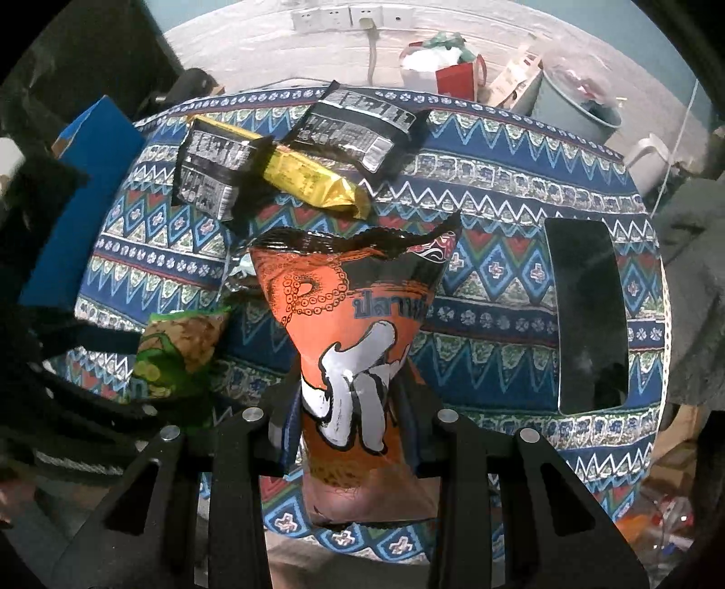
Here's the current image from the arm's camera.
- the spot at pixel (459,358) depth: 0.179 metres
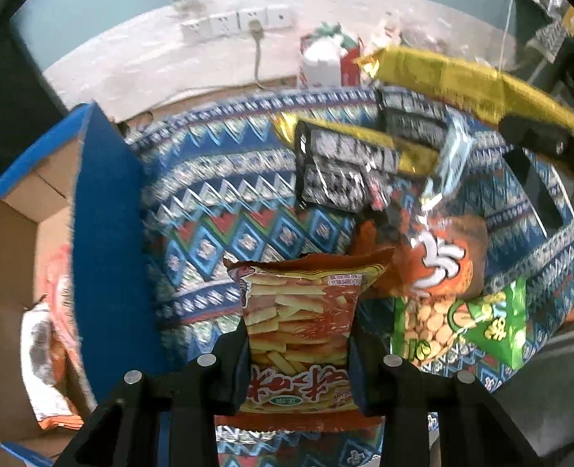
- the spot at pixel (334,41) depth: 0.575 metres
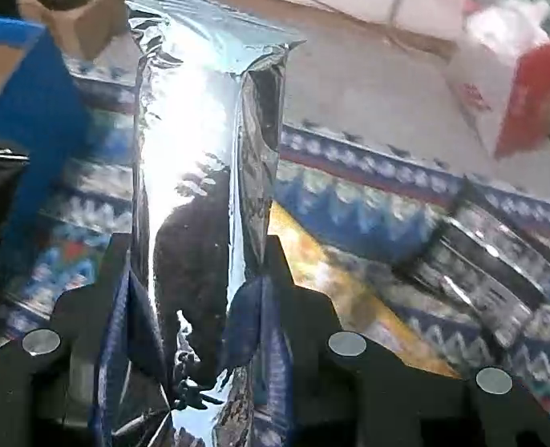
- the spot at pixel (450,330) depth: 0.336 metres
